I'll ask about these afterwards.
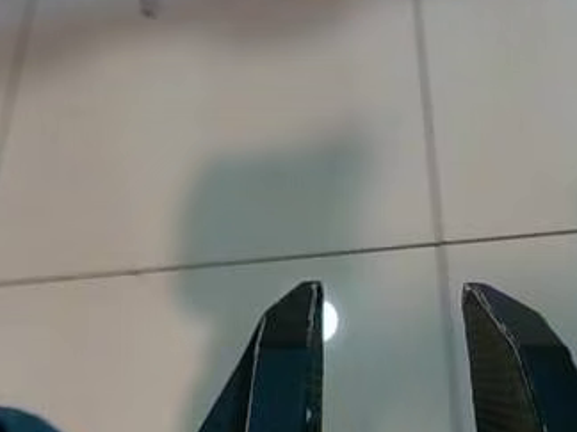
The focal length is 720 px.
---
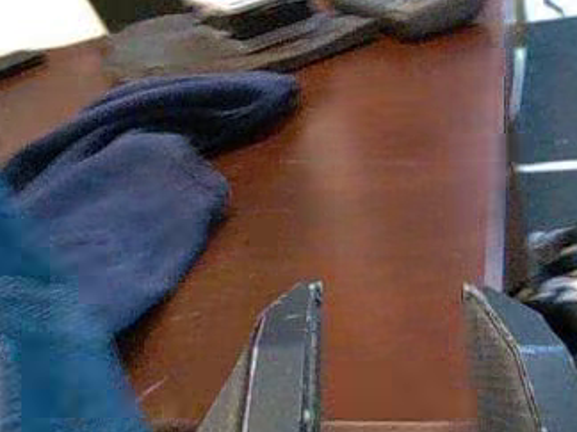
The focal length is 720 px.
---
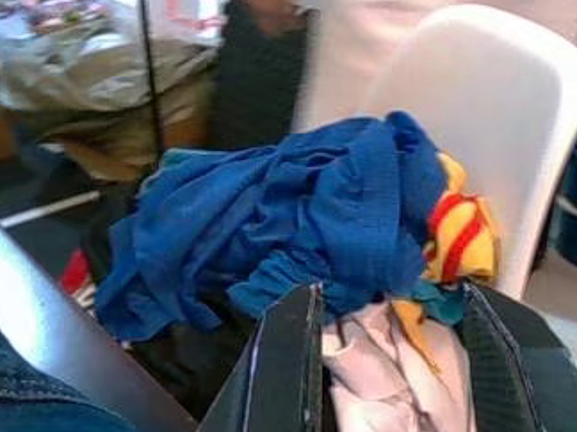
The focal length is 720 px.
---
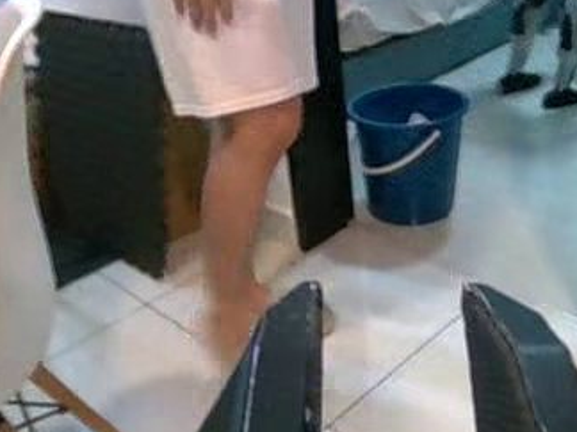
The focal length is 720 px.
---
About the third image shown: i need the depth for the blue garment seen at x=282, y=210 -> 0.506 metres
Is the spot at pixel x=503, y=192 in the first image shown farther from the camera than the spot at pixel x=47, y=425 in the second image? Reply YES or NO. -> YES
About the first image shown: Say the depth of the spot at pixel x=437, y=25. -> 0.893 metres
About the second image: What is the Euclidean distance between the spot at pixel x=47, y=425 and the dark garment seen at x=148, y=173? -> 0.202 metres
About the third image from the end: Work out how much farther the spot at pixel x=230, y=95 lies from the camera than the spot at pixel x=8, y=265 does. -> 0.270 metres
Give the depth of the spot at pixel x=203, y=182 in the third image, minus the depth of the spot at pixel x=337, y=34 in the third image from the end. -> -0.098 metres
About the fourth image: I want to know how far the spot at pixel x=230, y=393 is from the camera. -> 0.084 metres
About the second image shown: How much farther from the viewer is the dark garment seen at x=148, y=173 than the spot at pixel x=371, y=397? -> 0.133 metres
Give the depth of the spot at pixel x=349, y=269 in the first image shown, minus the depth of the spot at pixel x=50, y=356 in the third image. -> 0.459 metres
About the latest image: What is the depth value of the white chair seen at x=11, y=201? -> 0.679 metres
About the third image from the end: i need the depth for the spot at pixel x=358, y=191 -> 0.394 metres
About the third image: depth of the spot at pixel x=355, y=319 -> 0.477 metres
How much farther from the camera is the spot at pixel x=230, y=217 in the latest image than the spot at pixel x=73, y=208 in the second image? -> 0.851 metres
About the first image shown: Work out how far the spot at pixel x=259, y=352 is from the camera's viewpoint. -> 0.088 metres
